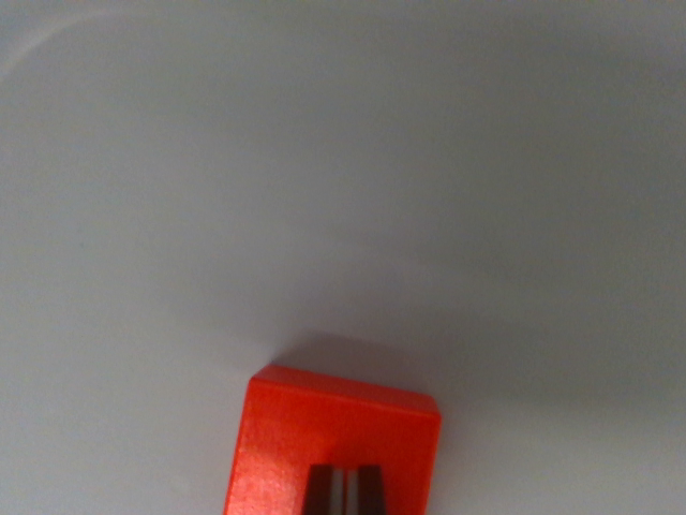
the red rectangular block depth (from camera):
0.145 m
